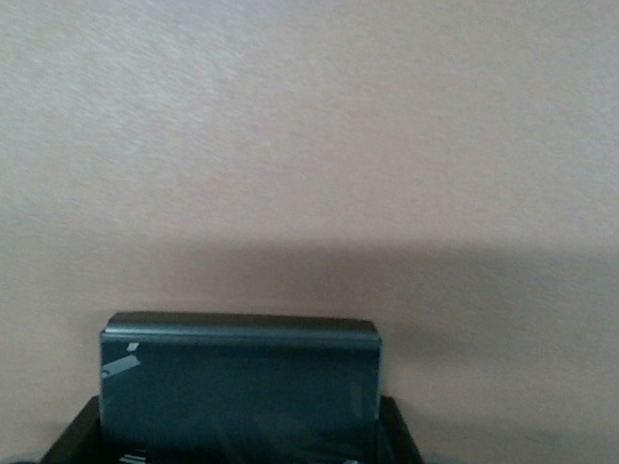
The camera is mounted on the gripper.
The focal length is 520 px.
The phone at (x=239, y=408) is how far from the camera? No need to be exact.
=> 5 inches
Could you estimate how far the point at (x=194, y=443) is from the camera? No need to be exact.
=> 5 inches
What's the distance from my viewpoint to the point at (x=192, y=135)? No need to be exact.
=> 6 inches
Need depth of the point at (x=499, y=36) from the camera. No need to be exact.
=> 6 inches
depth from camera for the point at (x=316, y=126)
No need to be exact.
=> 6 inches
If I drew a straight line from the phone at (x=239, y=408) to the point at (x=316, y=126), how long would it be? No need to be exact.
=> 3 inches
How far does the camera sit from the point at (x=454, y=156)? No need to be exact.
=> 6 inches
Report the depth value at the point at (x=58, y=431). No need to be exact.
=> 6 inches
